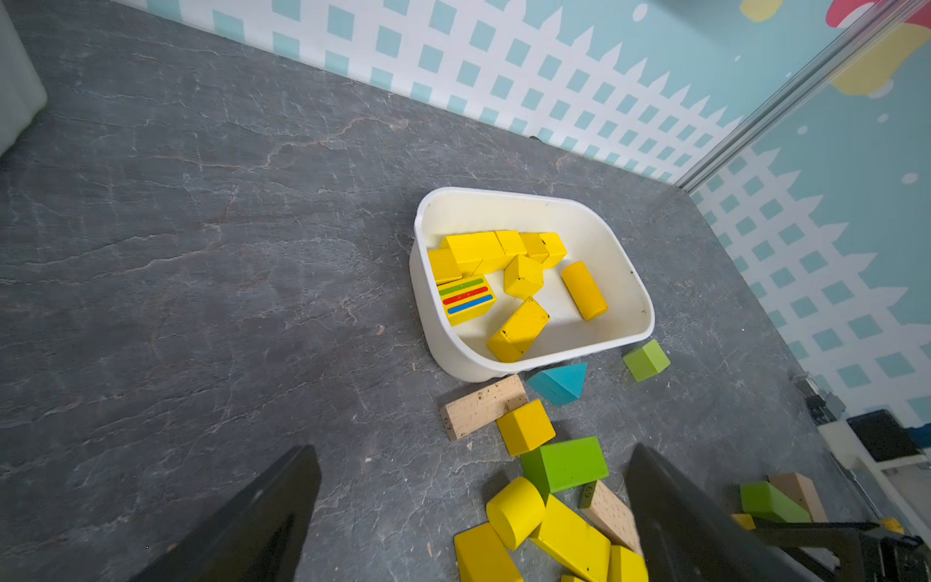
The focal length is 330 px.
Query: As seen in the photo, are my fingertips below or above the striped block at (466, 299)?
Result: below
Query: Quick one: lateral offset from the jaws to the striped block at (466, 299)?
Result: left: 0.2 cm
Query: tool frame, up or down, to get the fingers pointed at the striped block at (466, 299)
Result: down
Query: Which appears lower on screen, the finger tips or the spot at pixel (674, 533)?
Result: the spot at pixel (674, 533)
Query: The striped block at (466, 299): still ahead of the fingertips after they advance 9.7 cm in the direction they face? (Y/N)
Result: Y
